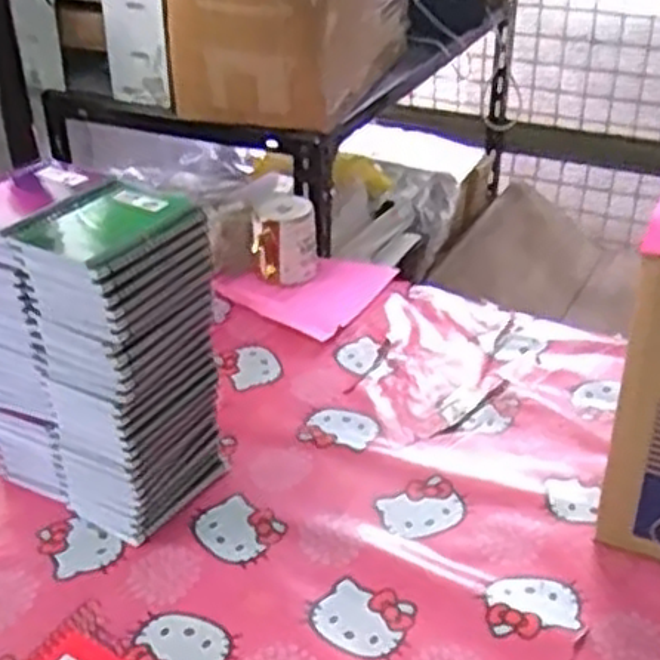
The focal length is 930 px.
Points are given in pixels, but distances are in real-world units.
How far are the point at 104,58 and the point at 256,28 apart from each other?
12.67 inches

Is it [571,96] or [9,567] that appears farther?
[571,96]

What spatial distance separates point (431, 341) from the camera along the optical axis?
1112 millimetres

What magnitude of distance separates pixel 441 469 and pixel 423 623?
0.644 feet

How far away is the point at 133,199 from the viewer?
78.6 centimetres

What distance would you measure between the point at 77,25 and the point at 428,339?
687 mm

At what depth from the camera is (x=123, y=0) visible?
1.29m

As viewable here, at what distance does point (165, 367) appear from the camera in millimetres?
789

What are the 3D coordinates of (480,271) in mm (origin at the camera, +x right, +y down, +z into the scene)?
(288, -111, 1801)

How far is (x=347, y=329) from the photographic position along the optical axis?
3.689 feet

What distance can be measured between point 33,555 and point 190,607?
0.524 feet

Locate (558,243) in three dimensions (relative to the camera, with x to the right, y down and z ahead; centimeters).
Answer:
(45.9, -17.2, 189.2)

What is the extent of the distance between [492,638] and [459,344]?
1.444 ft

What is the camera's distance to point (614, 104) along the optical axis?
6.191ft

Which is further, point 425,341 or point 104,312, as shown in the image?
point 425,341

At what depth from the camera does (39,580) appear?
31.32 inches

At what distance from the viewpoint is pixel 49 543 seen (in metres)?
0.83

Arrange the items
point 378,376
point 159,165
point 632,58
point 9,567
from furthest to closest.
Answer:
point 632,58
point 159,165
point 378,376
point 9,567

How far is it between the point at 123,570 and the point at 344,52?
2.656ft

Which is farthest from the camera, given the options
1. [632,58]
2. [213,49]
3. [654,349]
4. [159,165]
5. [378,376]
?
[632,58]

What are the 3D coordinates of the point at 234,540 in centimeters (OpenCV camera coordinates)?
(-8.6, 19.0, 83.0)

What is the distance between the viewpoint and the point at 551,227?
6.376 feet

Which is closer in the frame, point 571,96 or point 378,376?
point 378,376
